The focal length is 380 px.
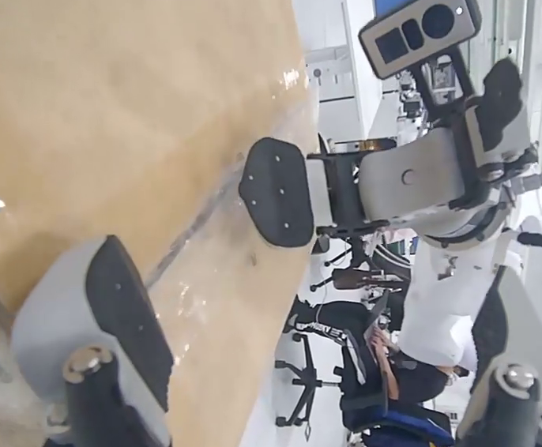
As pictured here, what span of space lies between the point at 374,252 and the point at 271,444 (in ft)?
5.20

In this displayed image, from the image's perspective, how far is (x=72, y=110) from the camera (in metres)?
0.12

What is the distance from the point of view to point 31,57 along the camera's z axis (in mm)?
106

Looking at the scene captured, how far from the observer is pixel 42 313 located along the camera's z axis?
0.09m

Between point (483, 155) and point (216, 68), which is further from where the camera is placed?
point (216, 68)

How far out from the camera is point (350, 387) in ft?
6.94

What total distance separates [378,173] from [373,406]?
86.06 inches

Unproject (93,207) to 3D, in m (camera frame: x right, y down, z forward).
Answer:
(-0.055, -0.005, 0.122)

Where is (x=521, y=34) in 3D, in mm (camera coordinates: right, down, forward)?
(3761, -2886, 5443)

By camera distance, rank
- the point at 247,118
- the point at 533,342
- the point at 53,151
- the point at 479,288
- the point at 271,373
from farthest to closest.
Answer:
the point at 271,373 > the point at 479,288 > the point at 247,118 > the point at 53,151 > the point at 533,342

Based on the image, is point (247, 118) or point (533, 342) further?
point (247, 118)

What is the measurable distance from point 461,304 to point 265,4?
318mm

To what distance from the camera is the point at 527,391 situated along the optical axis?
0.07 meters

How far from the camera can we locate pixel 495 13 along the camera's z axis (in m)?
5.47

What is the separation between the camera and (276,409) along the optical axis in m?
2.28

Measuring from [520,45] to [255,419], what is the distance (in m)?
6.43

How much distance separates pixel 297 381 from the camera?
2423mm

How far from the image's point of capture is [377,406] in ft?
6.68

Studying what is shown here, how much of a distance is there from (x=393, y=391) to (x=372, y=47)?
2.21 m

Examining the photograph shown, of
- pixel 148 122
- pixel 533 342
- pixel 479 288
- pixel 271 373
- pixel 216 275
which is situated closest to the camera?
pixel 533 342

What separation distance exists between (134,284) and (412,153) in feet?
0.51

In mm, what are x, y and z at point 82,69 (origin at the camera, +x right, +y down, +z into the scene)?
(-57, -47, 121)

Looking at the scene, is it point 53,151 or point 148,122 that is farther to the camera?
point 148,122
